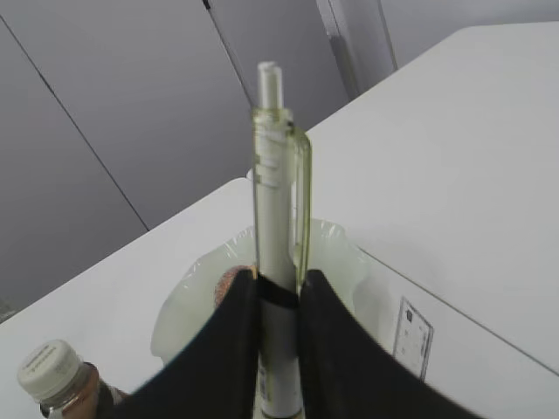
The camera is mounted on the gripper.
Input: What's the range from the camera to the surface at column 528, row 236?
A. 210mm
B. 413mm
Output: B.
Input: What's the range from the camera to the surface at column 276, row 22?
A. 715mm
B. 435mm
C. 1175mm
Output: C.
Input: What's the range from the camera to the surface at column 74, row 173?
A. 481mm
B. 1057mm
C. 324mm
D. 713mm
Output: B.
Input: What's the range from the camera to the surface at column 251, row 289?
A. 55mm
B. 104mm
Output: B.
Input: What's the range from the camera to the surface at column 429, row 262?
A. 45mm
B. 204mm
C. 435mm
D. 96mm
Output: C.
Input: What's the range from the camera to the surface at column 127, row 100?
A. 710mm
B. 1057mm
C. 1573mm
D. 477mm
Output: B.
